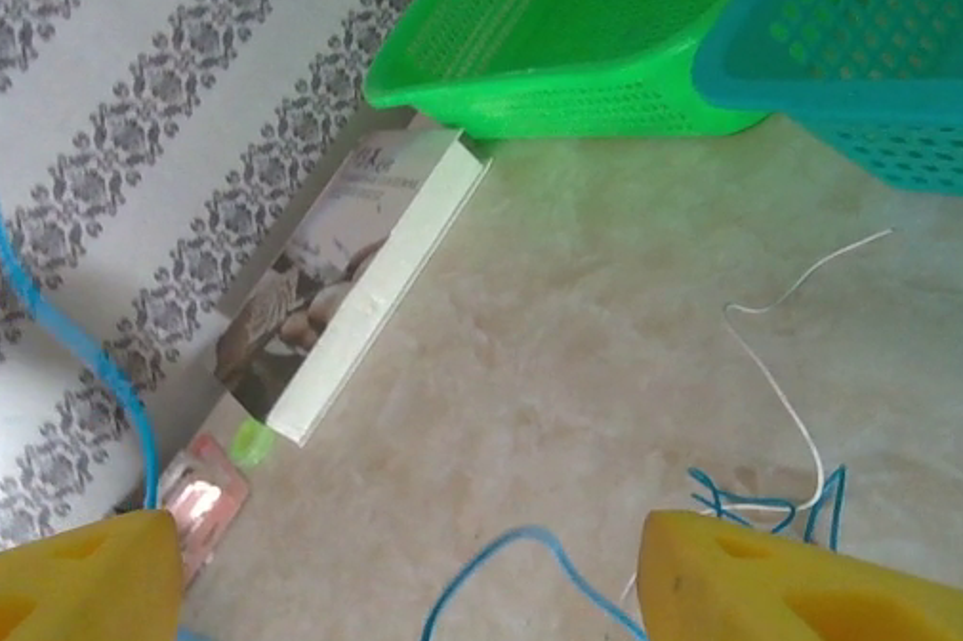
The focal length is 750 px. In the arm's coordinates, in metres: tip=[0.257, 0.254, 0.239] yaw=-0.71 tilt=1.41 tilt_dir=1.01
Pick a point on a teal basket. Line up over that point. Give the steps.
Teal basket: at (870, 23)
Spot straight below the gripper: below the image
Error right in the image ≈ 0.129 m
Error up in the image ≈ 0.275 m
Image right, in the arm's axes = (cos(yaw), sin(yaw)) = (cos(-0.71), sin(-0.71)) = (0.758, -0.652)
Image up, in the arm's axes = (-sin(yaw), cos(yaw)) = (0.652, 0.758)
Move = error right × image right + error up × image up = 0.129 × (0.758, -0.652) + 0.275 × (0.652, 0.758) = (0.277, 0.124) m
Goal = tip + move = (0.257, 0.254) + (0.277, 0.124) = (0.534, 0.378) m
Distance to move = √(0.277² + 0.124²) = 0.303 m
Lined up to begin with (within 0.02 m)? 0.303 ≥ 0.02, so no
